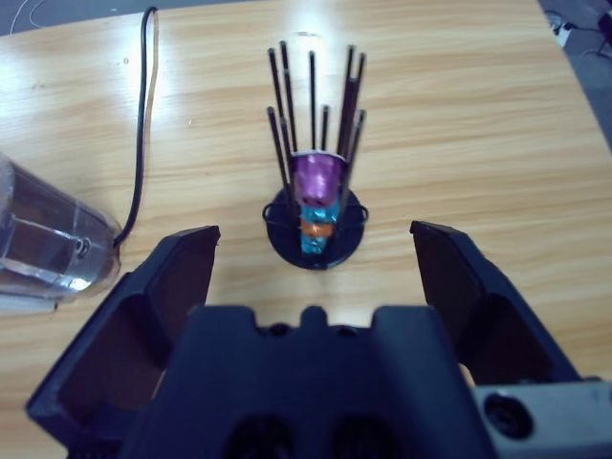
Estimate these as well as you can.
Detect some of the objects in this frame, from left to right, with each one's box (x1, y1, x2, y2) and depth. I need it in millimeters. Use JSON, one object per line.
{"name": "clear plastic container", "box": [0, 155, 119, 300], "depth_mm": 224}
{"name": "orange coffee capsule", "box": [301, 219, 334, 237], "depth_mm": 218}

